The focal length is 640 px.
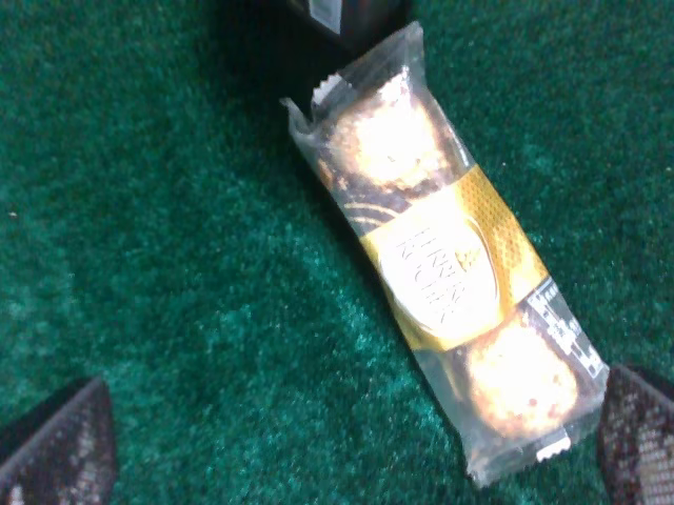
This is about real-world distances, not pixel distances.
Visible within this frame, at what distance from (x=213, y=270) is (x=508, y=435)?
10.7 cm

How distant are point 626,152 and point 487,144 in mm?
46

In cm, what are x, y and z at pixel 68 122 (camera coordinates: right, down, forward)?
(-8.8, -4.2, 21.0)

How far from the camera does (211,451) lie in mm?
215

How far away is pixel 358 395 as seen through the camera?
0.709 feet

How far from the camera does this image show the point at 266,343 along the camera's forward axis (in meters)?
0.21

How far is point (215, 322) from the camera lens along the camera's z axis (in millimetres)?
213

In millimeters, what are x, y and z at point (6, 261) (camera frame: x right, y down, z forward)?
(-108, 3, 211)

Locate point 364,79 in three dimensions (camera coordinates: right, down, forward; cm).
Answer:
(0.7, -5.1, 18.7)

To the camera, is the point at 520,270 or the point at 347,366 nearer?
the point at 520,270

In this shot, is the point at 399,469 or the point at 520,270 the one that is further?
the point at 399,469

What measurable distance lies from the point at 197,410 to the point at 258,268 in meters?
0.05

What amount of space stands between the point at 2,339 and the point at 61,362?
0.02m

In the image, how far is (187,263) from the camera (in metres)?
0.21

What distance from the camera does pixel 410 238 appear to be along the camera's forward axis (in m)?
0.18

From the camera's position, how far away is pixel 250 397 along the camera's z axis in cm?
21.5

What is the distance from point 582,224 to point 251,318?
0.377ft

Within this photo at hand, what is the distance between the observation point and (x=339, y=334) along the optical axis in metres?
0.21

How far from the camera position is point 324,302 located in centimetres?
21.4

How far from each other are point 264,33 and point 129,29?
44mm
